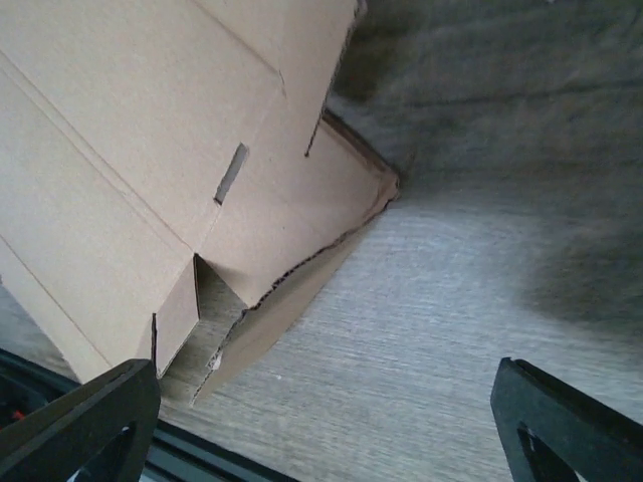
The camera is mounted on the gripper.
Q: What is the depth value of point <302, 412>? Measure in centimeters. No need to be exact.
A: Around 18 centimeters.
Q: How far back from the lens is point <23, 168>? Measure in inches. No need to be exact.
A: Roughly 9 inches from the viewpoint.
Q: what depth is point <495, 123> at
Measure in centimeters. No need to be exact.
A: I'd estimate 10 centimeters.
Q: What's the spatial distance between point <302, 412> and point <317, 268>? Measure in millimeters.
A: Roughly 80 millimeters.
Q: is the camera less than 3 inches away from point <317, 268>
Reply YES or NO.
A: NO
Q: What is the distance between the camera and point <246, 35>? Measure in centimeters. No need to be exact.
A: About 13 centimeters.
